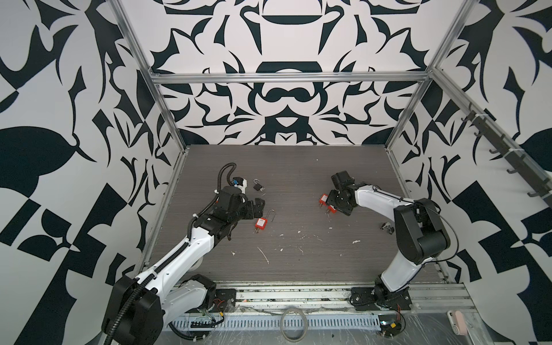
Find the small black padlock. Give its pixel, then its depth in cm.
(257, 186), 106.6 cm
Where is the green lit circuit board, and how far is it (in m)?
(389, 324), 0.718 m
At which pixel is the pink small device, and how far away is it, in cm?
(456, 319), 68.9 cm
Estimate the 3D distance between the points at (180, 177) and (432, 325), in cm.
116.9
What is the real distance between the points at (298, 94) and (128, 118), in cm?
73.0
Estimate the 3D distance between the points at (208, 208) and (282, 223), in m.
0.41
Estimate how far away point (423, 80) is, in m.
0.96
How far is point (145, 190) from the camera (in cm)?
95.4
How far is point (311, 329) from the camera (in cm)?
70.2
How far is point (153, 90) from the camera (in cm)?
98.9
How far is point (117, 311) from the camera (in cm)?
40.7
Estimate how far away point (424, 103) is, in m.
1.02
